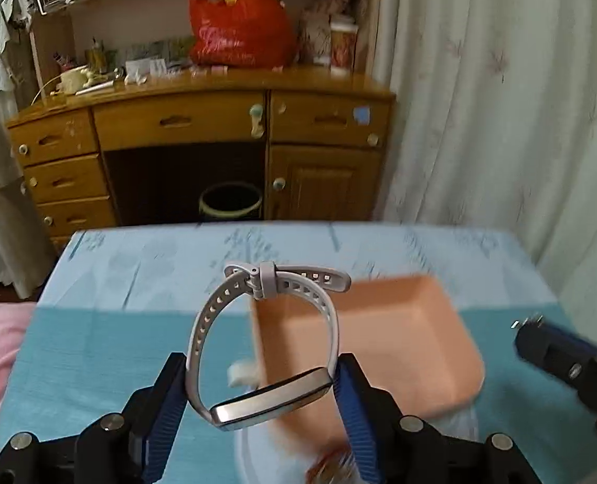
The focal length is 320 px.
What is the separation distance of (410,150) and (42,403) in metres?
0.851

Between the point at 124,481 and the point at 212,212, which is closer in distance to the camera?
the point at 124,481

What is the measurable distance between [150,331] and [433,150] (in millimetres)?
663

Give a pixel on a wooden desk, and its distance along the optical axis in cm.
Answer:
(202, 129), 81.2 cm

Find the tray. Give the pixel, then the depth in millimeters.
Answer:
[391,333], 287 millimeters

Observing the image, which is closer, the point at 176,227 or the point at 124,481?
the point at 124,481

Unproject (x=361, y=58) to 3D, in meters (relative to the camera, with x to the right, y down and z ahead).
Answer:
(0.238, -0.648, 0.992)

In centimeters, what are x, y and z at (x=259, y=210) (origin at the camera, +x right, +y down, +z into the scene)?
(-13.5, -11.1, 112.2)

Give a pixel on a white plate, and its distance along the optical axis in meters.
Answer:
[265,475], 0.182 meters

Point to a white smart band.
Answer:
(267, 339)

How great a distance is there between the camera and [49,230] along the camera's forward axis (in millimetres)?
929

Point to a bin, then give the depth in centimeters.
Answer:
(231, 200), 124.4 centimeters

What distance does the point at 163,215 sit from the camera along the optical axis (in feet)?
4.378

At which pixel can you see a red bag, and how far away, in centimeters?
[238,19], 73.1 centimeters

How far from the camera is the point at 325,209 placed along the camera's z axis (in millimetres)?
1017

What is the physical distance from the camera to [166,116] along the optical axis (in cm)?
77.3

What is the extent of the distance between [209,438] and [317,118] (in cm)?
79.9

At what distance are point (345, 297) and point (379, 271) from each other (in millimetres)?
86

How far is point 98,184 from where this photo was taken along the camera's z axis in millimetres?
862

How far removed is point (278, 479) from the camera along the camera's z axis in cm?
18.1

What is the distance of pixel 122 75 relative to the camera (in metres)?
0.872

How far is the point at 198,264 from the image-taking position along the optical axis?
1.101ft

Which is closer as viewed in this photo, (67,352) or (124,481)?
(124,481)
